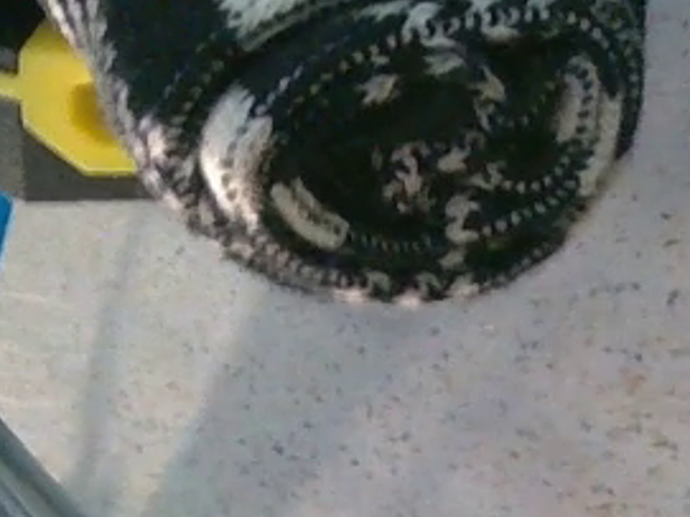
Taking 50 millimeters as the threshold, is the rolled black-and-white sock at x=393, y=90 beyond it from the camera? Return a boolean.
True
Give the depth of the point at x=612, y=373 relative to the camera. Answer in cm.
26.0 centimeters
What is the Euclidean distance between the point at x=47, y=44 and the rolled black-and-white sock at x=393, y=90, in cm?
6.3 centimeters
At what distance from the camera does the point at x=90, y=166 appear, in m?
0.147 meters
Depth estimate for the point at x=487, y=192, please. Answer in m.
0.101 meters
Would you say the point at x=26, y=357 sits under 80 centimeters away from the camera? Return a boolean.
True
